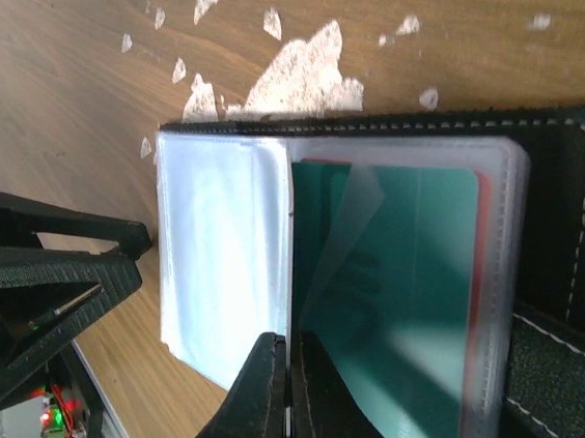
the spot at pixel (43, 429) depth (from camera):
0.33 metres
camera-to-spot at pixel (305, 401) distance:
0.06 metres
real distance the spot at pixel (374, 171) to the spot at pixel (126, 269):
0.12 metres
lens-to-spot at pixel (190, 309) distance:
0.16 metres
